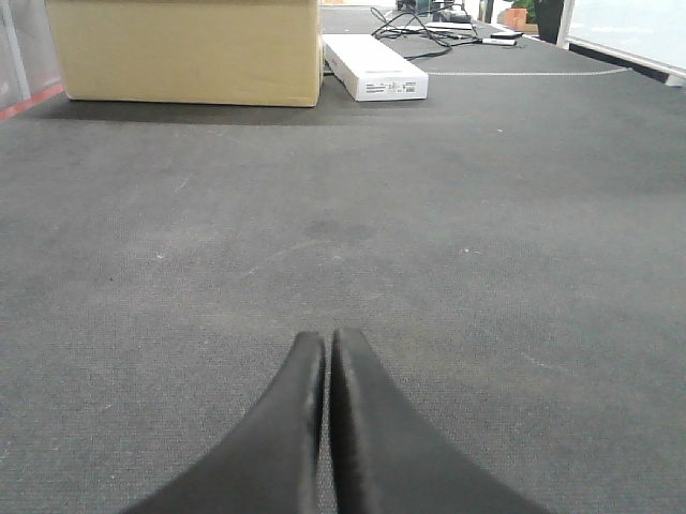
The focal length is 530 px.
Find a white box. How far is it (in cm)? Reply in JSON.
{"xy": [372, 72], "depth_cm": 103.9}
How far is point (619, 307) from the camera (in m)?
0.414
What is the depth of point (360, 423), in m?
0.080
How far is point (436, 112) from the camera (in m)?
0.945
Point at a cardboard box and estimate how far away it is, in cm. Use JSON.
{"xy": [249, 53], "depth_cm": 92.5}
